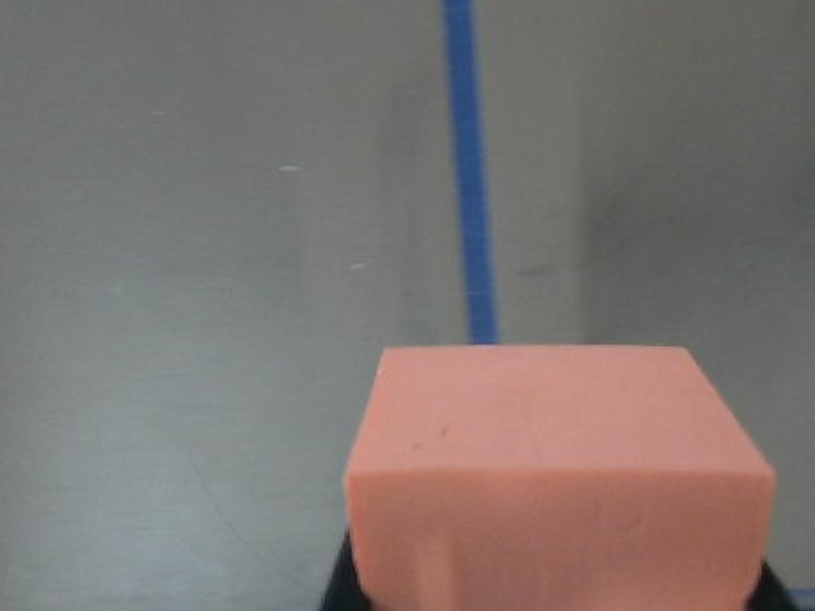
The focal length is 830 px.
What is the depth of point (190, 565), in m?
0.287
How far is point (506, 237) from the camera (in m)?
0.274
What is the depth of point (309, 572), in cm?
28.8
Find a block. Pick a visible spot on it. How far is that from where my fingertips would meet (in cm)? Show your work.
Where the fingertips would meet: at (538, 553), depth: about 16.0 cm
Block: at (558, 503), depth: about 11.4 cm
Forward = object depth - fingertip depth = 11.4 - 16.0 = -4.6 cm
Right of the fingertips: about -0.1 cm
Down from the fingertips: about -2.4 cm
Total distance = sqrt(forward^2 + right^2 + down^2) = sqrt((-4.6)^2 + (-0.1)^2 + (-2.4)^2) = 5.2 cm
